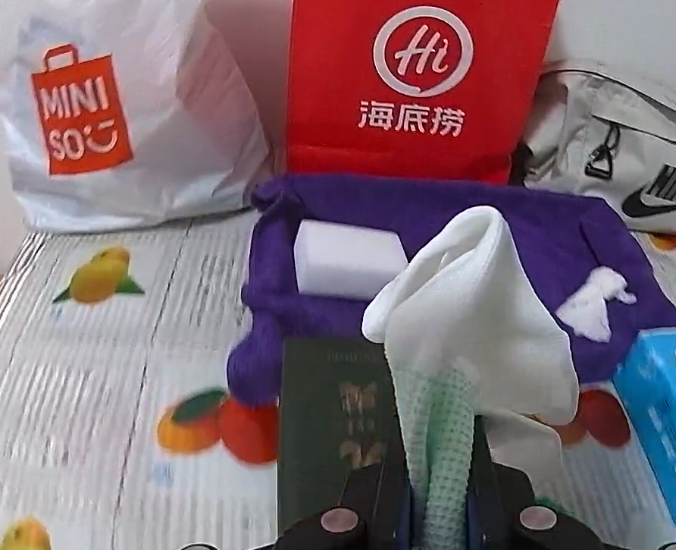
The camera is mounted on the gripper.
Query: Give me the depth of the spot at <459, 2>. Reply in plain English.
Result: Approximately 33.1 centimeters.
Query: The spot at <526, 183> — depth? Reply in plain English.
Result: Its depth is about 50.4 centimeters.
Query: How far does the spot at <636, 166> lie from the point of view of this shot? Reply in plain English.
Result: Maybe 41.8 centimeters.
